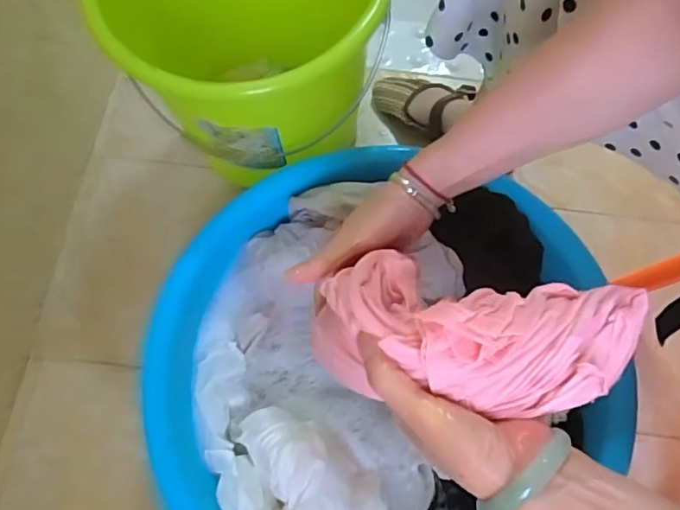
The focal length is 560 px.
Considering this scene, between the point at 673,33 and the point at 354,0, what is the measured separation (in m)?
0.532

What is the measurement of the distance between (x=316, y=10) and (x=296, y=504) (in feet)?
2.029

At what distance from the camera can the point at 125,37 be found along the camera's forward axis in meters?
0.728

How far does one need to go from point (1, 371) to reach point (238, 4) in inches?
21.93

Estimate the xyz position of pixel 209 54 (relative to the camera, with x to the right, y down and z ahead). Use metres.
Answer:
(-0.180, -0.278, 0.783)

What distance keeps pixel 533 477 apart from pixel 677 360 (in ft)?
1.834

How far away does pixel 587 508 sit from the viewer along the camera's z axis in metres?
0.283

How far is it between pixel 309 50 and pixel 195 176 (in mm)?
251

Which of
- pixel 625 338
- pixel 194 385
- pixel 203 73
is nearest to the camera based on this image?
pixel 625 338

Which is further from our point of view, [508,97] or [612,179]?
[612,179]

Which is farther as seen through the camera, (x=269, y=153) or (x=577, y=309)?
(x=269, y=153)

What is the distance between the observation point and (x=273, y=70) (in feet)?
2.699

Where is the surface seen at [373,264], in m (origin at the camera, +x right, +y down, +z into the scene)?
(0.025, 0.007, 0.409)

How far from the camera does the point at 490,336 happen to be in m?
0.299

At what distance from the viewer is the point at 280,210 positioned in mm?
653

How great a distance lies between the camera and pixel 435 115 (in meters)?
0.791

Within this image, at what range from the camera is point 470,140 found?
1.309ft

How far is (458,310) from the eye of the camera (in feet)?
1.020

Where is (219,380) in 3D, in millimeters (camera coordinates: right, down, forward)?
(-135, 141, 632)

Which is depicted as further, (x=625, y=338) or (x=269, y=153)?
(x=269, y=153)

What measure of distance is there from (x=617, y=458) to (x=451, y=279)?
0.245m

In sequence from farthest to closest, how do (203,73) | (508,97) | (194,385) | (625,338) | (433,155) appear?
(203,73), (194,385), (433,155), (508,97), (625,338)

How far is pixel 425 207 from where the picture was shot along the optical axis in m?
0.445
